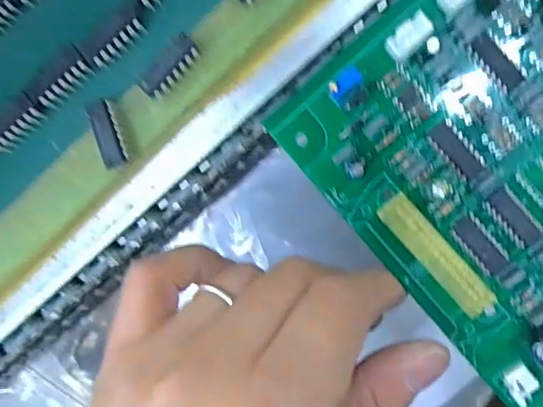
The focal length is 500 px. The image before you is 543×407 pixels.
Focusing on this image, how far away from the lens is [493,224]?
0.147 meters

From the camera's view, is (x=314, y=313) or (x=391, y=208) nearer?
(x=314, y=313)

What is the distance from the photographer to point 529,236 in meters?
0.143

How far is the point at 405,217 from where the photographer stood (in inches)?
5.93

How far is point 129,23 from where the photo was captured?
0.139 meters

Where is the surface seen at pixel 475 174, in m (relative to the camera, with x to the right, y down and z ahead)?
(0.060, -0.008, 0.145)

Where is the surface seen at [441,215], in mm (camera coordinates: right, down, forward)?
(51, 4, 148)

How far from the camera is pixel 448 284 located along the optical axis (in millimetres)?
150

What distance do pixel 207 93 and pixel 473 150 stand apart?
0.079 metres

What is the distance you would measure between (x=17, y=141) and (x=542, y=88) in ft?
0.501

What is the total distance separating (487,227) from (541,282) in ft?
0.076

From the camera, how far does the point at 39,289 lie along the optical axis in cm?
16.2

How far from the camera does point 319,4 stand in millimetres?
139

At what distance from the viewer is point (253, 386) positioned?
0.107m

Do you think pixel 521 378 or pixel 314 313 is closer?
pixel 314 313

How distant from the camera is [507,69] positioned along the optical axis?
142 millimetres

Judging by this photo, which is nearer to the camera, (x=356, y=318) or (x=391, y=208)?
(x=356, y=318)

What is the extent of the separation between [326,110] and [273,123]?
17 millimetres

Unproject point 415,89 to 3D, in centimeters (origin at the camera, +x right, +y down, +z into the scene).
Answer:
(4.2, -3.3, 14.6)
